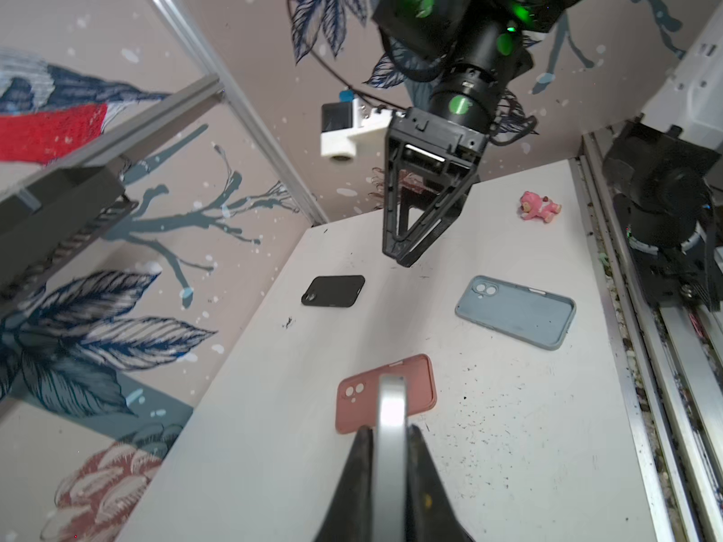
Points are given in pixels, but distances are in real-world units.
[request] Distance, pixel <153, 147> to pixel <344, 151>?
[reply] 22.6 inches
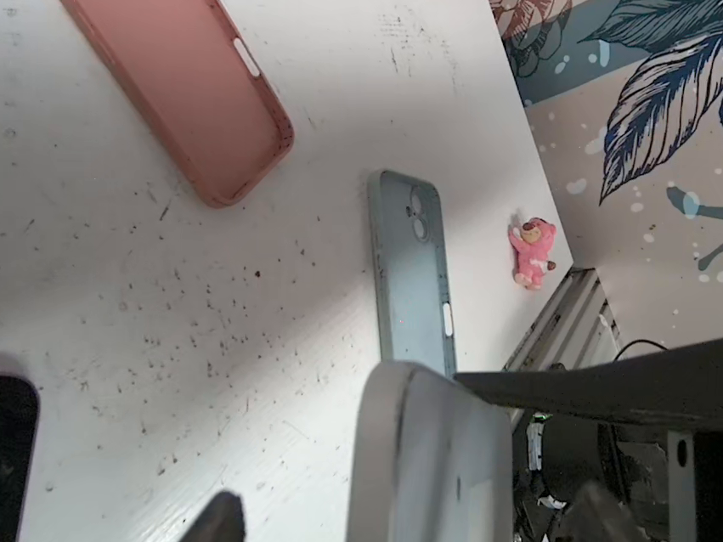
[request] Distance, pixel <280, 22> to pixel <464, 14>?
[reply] 11.3 inches
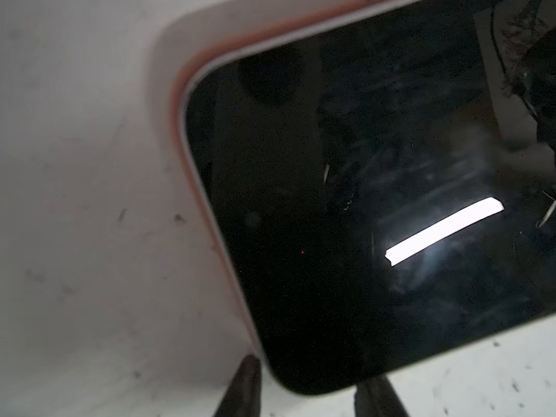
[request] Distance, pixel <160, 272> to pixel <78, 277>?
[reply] 0.7 inches
